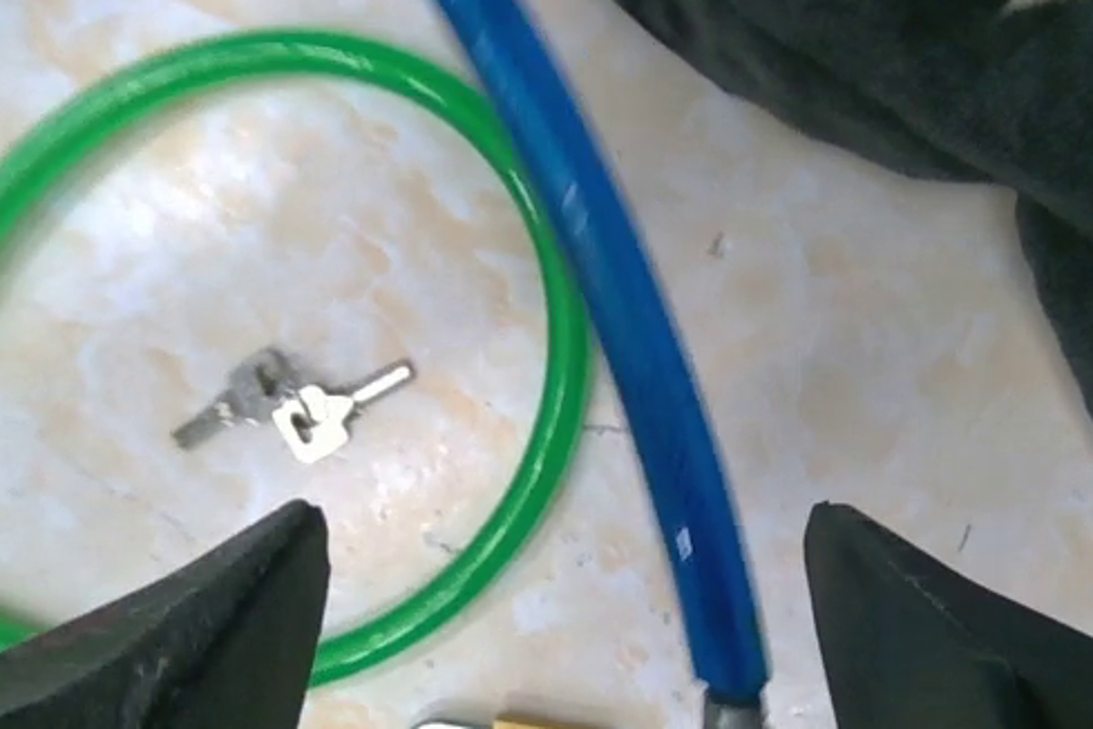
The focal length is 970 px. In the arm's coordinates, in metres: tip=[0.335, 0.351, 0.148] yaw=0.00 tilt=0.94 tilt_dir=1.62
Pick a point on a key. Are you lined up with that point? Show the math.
Key: pixel (262, 383)
Spot straight below the gripper: (615, 494)
Offset right in the image ≈ -0.103 m
Offset up in the image ≈ 0.031 m
Image right, in the arm's axes = (cos(yaw), sin(yaw)) = (cos(0.00), sin(0.00)) = (1.000, 0.000)
Image up, in the arm's axes = (-sin(yaw), cos(yaw)) = (0.000, 1.000)
Move = offset right · image right + offset up · image up = -0.103 · (1.000, 0.000) + 0.031 · (0.000, 1.000) = (-0.103, 0.031) m
Target = tip + move = (0.335, 0.351) + (-0.103, 0.031) = (0.232, 0.382) m
Distance to move = √((-0.103)² + 0.031²) = 0.108 m
Lined up (within 0.02 m)? 0.108 ≥ 0.02, so no
